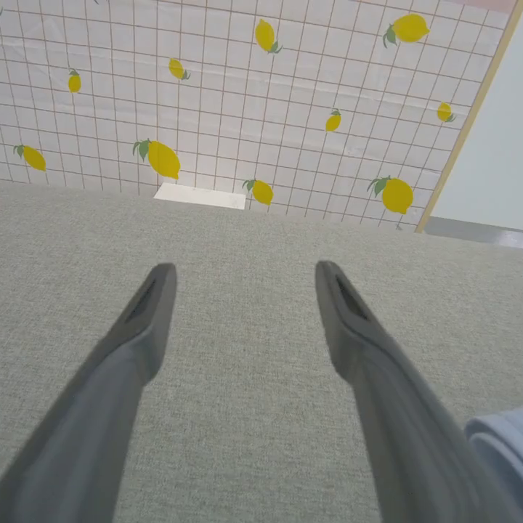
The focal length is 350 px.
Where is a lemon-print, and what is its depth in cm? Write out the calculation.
Position in the image: (163, 158)
Opposite edges: (140, 141), (178, 173)
Size in the image = √((178 - 140)² + (173 - 141)²) = 50 px
Physical size ≈ 12.0 cm
Depth = focal length · physical size / size in the image = 350 · 12.0 / 50 = 84.0 cm
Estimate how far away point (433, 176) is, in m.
0.85
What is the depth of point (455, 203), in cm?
106.4
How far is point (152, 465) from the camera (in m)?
0.17
